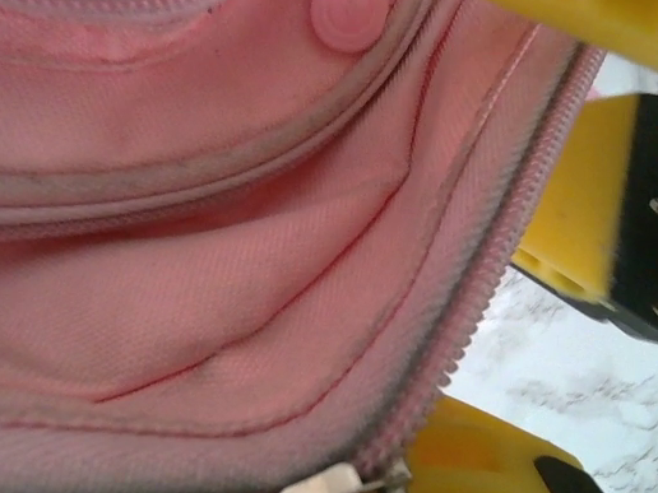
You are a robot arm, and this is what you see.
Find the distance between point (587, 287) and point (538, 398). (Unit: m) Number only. 0.145
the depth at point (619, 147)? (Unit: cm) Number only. 12.5
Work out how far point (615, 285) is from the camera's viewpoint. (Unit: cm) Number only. 11.6
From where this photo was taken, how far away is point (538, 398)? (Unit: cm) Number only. 23.9
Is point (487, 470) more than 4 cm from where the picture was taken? yes
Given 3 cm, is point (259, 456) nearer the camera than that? no
